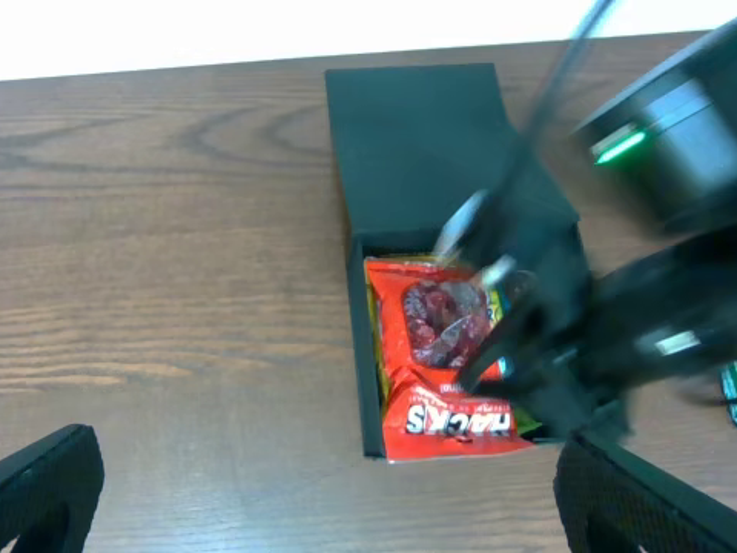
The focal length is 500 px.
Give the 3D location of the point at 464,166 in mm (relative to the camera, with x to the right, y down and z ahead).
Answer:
(91, -106, 491)

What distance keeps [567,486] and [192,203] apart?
47.5cm

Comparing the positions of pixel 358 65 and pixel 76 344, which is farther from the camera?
pixel 358 65

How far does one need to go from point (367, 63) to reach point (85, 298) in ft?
1.329

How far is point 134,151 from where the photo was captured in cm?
51.4

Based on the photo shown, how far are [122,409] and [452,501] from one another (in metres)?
0.303

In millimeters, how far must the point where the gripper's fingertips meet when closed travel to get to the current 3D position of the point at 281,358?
376

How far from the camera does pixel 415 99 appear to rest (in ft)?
1.856

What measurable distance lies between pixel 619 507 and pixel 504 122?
52.3 cm

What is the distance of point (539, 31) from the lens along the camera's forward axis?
61.9cm

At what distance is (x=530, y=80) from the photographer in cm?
60.2

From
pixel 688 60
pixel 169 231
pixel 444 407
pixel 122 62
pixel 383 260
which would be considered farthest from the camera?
pixel 122 62

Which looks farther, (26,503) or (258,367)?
(258,367)

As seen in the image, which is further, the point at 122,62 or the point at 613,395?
the point at 122,62

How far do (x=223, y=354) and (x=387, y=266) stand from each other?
0.176 m

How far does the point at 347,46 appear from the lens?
0.584 meters

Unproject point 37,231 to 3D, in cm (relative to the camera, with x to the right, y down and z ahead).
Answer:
(-33.4, -4.6, 47.2)

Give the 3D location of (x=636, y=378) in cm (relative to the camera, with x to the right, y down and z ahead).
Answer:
(12.5, 4.8, 24.6)

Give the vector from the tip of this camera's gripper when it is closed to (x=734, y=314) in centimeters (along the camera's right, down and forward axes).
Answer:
(15.5, -1.9, 11.7)

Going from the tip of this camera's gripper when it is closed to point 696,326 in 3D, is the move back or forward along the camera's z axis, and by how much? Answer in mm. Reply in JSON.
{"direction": "forward", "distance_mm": 127}

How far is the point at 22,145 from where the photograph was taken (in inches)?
19.74

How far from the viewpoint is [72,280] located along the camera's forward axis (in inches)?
18.12

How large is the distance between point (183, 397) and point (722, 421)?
500mm

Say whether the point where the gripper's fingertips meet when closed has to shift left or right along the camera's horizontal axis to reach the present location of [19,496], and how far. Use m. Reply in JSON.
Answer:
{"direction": "left", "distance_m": 0.041}

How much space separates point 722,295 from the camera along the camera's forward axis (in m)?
0.214

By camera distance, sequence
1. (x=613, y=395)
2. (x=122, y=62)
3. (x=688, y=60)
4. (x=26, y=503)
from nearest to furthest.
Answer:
(x=26, y=503) < (x=688, y=60) < (x=613, y=395) < (x=122, y=62)

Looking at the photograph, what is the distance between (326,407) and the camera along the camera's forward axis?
1.483 ft
